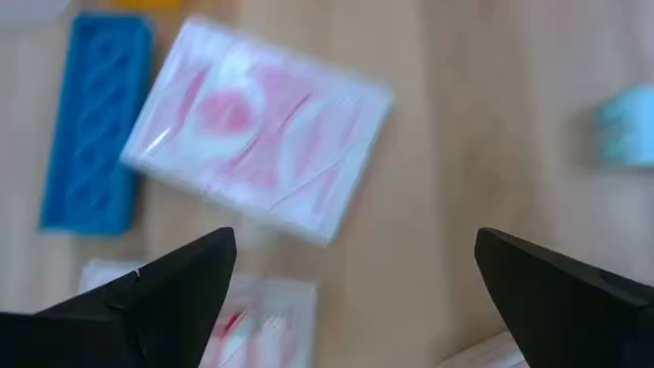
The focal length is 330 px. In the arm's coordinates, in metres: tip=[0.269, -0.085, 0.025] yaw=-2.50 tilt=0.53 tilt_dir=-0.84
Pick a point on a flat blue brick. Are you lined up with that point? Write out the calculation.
Flat blue brick: pixel (93, 122)
Spot straight below the gripper: (357, 245)
Offset right in the picture ≈ -0.113 m
Offset up in the picture ≈ 0.053 m
Picture right, in the arm's axes = (cos(yaw), sin(yaw)) = (cos(-2.50), sin(-2.50)) = (-0.801, -0.598)
Picture up, in the arm's axes = (-sin(yaw), cos(yaw)) = (0.598, -0.801)
Move = offset right × picture right + offset up × picture up = -0.113 × (-0.801, -0.598) + 0.053 × (0.598, -0.801) = (0.122, 0.025) m
Goal = tip + move = (0.269, -0.085) + (0.122, 0.025) = (0.391, -0.060) m
Distance to move = √(0.122² + 0.025²) = 0.125 m
Lined up (within 0.02 m)? 0.125 ≥ 0.02, so no
